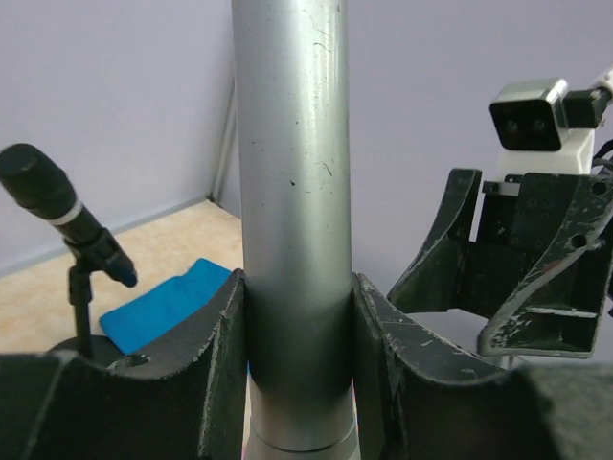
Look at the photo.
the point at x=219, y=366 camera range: 8 centimetres
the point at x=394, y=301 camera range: 25 centimetres
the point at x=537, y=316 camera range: 22 centimetres
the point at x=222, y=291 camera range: 12 centimetres
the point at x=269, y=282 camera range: 12 centimetres
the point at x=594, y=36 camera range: 59 centimetres
